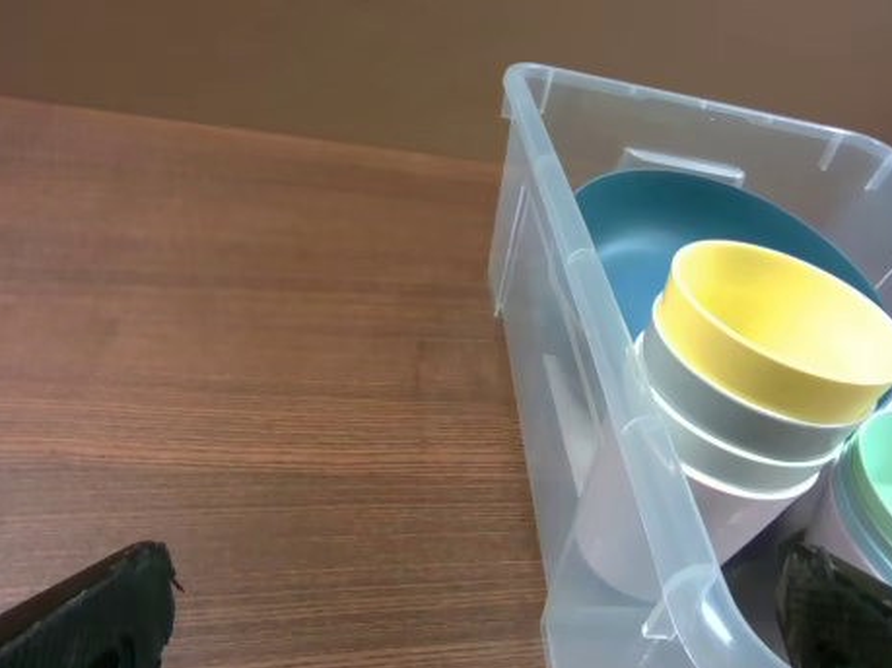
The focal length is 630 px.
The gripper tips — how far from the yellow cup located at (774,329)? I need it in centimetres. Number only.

17.5

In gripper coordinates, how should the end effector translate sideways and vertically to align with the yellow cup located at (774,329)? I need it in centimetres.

right 10.7; down 2.1

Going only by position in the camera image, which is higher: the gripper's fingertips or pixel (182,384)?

pixel (182,384)

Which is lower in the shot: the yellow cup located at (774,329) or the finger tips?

the finger tips

